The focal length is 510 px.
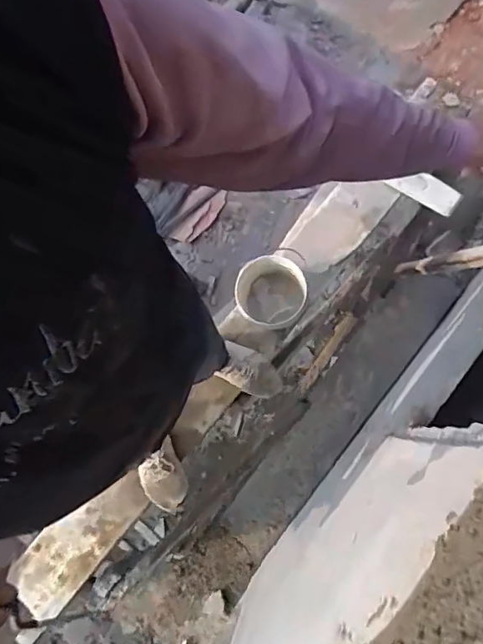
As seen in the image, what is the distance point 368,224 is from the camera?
1552 millimetres

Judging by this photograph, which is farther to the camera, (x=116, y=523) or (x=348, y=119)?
(x=116, y=523)

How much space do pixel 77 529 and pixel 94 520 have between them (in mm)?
59

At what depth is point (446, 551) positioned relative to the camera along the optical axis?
2.620 feet

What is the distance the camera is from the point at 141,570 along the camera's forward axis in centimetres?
159.0

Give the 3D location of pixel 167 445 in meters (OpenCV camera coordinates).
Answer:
(-0.192, 0.322, 1.418)

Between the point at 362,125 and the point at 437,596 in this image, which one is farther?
the point at 437,596

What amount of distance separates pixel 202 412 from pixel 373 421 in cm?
159.2

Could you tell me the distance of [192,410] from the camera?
4.966 ft

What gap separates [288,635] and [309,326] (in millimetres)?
1104

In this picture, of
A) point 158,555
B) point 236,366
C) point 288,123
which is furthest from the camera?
point 158,555

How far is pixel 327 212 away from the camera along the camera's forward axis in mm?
1620

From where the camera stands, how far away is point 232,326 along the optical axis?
1.583 metres

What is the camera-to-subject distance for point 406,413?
215.5cm

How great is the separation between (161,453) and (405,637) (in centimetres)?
79.6

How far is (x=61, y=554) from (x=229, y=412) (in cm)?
57.6

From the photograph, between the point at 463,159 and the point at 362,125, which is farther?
the point at 463,159

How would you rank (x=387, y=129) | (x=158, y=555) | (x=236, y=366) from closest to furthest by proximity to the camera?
(x=387, y=129) < (x=236, y=366) < (x=158, y=555)

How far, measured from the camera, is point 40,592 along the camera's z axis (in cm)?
143.4

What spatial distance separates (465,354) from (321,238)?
961 millimetres

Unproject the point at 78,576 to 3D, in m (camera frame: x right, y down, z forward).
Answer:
(-0.425, 0.665, 1.459)

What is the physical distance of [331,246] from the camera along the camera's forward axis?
1.571 meters

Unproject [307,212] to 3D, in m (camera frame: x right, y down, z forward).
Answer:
(0.229, -0.381, 1.708)
